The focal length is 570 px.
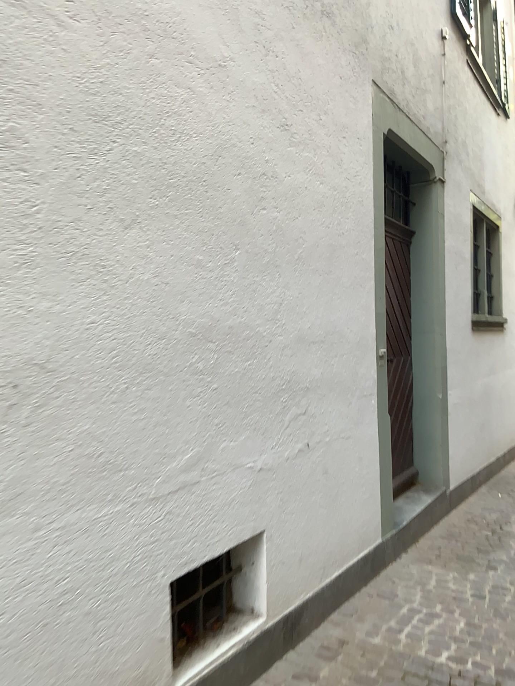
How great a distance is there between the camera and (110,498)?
69.6 inches

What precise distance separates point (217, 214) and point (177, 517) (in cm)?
116

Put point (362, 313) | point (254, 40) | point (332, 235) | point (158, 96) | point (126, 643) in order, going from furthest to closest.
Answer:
1. point (362, 313)
2. point (332, 235)
3. point (254, 40)
4. point (158, 96)
5. point (126, 643)

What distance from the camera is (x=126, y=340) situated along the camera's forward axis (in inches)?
73.0

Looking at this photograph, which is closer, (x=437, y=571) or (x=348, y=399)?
(x=348, y=399)

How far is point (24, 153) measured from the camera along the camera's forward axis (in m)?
1.53

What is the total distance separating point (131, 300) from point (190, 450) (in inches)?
24.1

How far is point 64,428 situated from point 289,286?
56.4 inches

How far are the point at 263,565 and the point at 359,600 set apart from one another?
980 millimetres

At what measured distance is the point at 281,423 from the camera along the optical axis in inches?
105

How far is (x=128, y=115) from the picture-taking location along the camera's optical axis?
187 cm

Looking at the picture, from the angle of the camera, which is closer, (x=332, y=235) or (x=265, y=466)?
(x=265, y=466)

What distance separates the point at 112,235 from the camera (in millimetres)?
1813

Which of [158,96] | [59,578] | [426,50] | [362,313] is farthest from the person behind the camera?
[426,50]

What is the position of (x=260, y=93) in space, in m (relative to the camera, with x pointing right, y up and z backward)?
(0.02, 1.09, -2.58)

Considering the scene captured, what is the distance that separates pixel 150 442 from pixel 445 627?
1993mm

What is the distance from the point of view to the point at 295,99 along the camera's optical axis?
112 inches

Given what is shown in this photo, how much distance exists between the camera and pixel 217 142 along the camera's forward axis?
7.52ft

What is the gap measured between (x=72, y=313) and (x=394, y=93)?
3325mm

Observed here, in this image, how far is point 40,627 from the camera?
1547mm

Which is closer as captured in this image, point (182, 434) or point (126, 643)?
point (126, 643)

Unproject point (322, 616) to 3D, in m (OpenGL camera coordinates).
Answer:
(0.34, -1.44, -2.94)

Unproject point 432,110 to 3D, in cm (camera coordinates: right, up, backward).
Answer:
(147, 189, -480)
